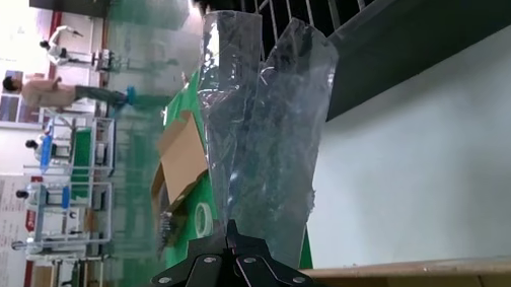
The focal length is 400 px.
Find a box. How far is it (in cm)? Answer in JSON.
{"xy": [184, 164], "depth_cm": 119.5}
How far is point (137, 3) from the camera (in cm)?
616.5
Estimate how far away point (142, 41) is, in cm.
559.1
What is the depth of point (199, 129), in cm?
119.2
